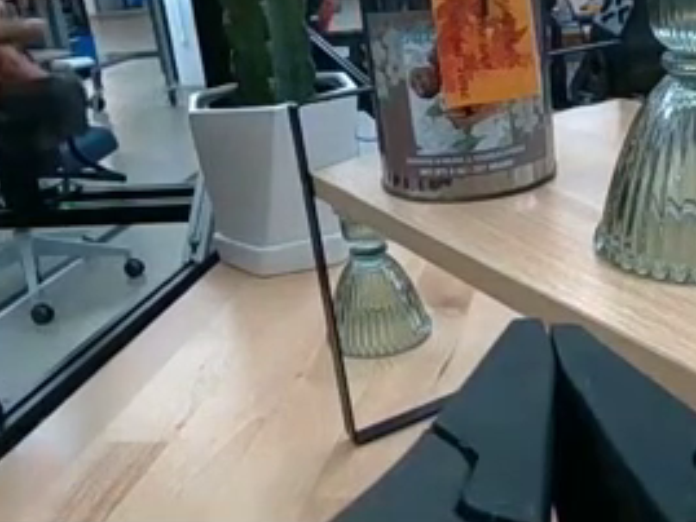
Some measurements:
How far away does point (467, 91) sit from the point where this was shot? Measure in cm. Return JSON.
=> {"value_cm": 31.2}
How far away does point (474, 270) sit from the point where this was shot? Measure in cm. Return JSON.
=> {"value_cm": 27.7}
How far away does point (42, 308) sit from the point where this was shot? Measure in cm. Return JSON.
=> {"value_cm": 275.3}
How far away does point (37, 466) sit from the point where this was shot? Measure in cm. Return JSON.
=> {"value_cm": 48.2}
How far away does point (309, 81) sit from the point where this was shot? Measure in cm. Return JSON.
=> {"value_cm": 67.9}
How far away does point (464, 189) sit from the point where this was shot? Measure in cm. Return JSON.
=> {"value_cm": 33.1}
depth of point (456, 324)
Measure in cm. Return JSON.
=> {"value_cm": 56.0}
